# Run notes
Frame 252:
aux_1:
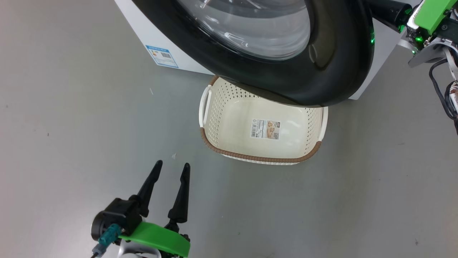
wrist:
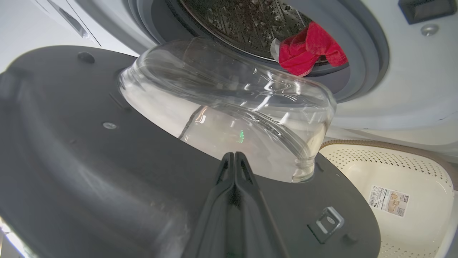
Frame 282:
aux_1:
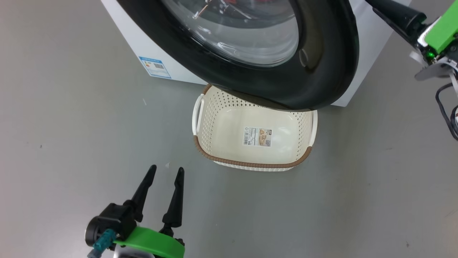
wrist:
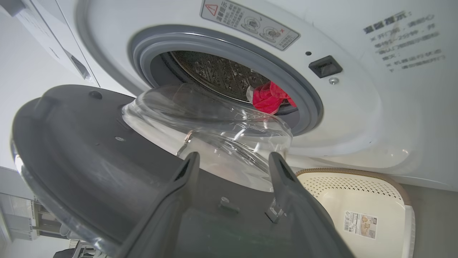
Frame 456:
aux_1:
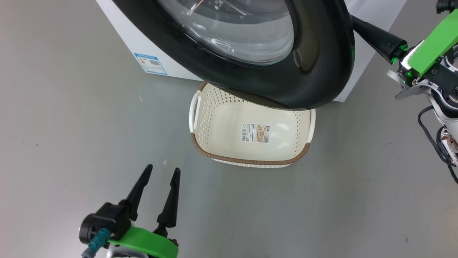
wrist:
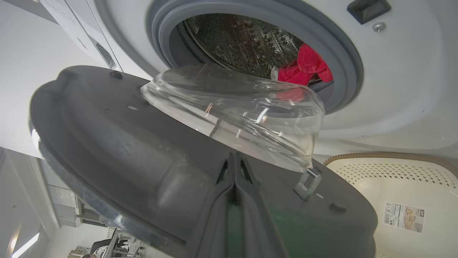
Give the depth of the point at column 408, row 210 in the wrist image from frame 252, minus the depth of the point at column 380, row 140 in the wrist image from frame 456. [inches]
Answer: 2.4
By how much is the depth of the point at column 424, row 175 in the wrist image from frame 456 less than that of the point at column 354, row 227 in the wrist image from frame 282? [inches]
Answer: 4.7
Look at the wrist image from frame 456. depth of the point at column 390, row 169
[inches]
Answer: 15.2
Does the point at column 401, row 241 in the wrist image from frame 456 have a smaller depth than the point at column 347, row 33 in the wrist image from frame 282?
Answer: nope
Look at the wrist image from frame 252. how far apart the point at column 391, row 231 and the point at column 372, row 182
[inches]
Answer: 5.4
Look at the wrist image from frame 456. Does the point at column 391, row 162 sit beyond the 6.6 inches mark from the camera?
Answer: yep
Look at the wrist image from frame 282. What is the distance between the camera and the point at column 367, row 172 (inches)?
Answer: 15.6
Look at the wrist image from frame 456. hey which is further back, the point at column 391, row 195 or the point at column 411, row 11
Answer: point at column 391, row 195
